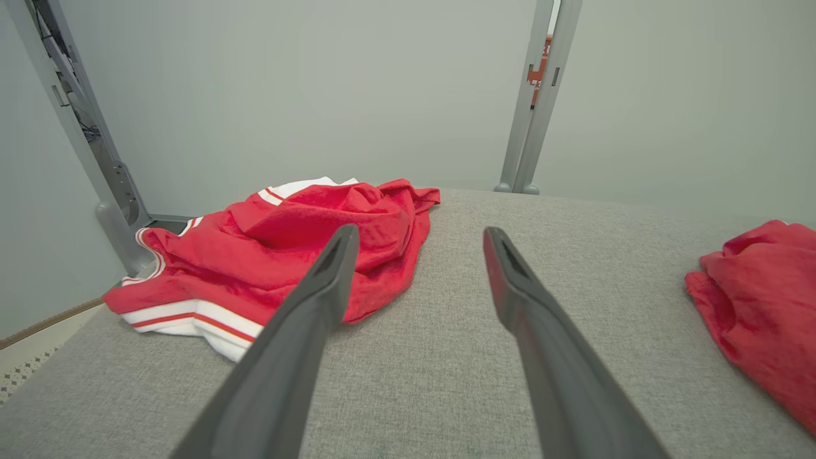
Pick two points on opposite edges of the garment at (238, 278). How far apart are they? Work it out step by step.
True size ≈ 26.7 cm
Opposite edges: (121, 316), (428, 217)
Size in pixels = √((428 − 121)² + (316 − 217)²) = 323 px
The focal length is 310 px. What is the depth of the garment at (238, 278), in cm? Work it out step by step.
Depth = focal length × true size / size in pixels = 310 × 26.7 / 323 = 25.6 cm
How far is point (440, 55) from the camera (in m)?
0.602
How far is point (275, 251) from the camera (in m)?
0.275
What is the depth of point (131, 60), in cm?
63.5
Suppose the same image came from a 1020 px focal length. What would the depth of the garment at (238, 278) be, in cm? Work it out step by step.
Depth = focal length × true size / size in pixels = 1020 × 26.7 / 323 = 84.3 cm
